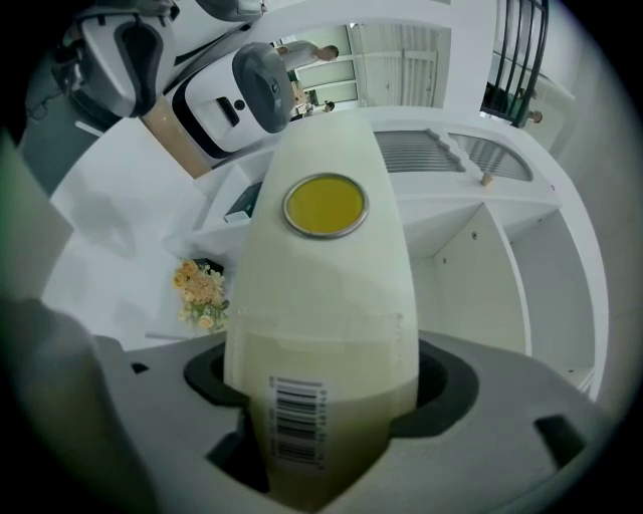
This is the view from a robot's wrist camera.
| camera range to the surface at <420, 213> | 0.226 m |
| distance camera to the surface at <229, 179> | 0.386 m |
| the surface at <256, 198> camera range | 0.387 m |
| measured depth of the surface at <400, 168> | 0.229 m |
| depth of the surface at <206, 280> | 0.322 m |
